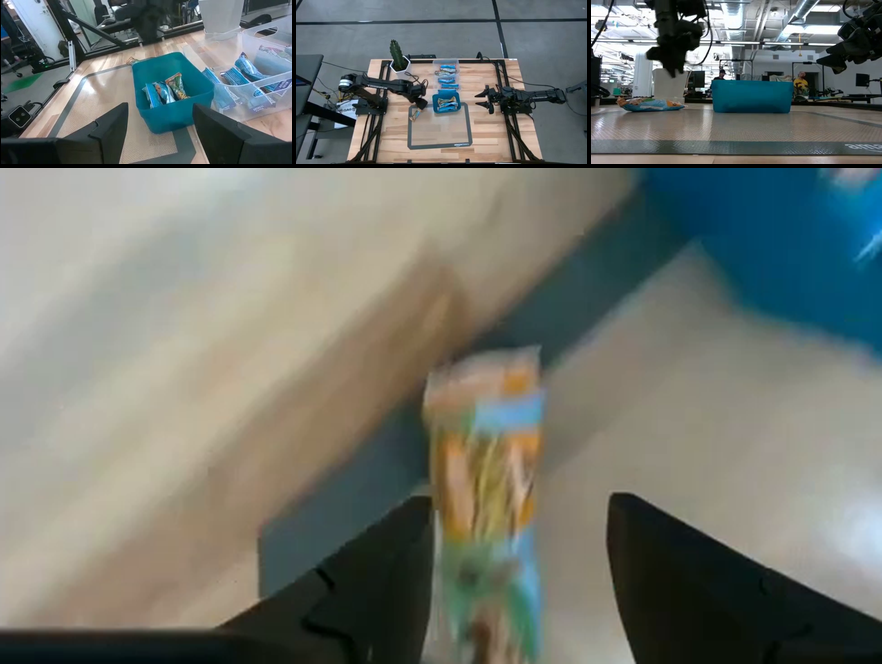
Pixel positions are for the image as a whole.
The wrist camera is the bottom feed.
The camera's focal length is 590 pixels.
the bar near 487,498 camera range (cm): 18
